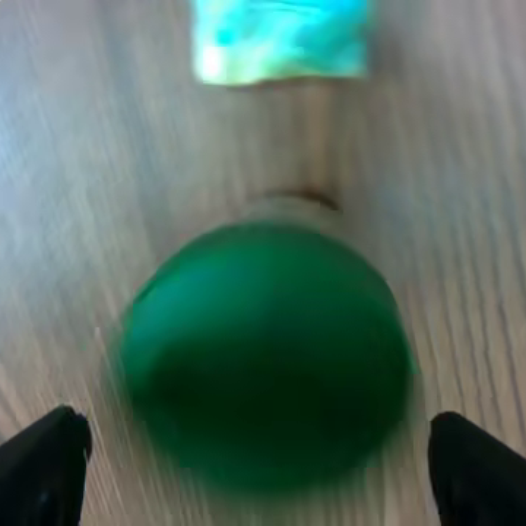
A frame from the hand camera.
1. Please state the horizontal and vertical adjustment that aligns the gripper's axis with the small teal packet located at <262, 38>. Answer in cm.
left 0.2cm, up 7.3cm
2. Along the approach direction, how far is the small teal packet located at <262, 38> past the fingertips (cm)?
7.8cm
